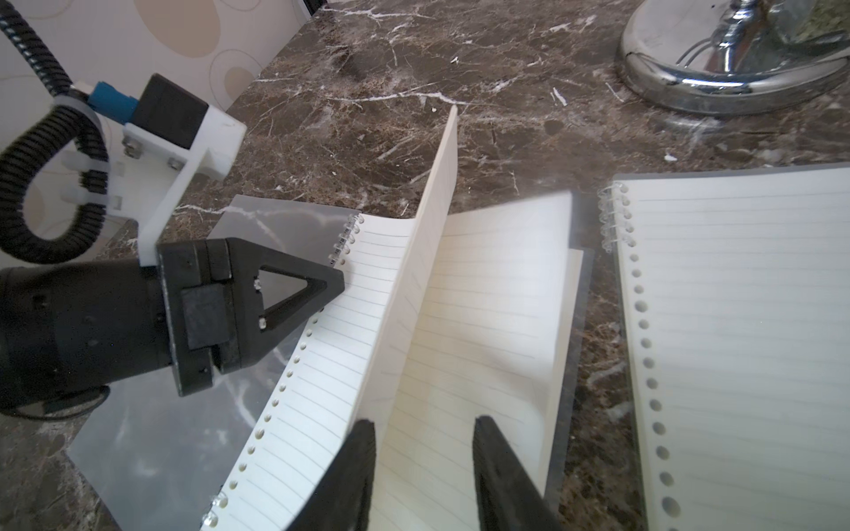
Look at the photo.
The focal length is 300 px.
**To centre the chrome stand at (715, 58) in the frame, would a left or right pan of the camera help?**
right

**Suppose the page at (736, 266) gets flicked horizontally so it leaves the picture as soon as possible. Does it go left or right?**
right

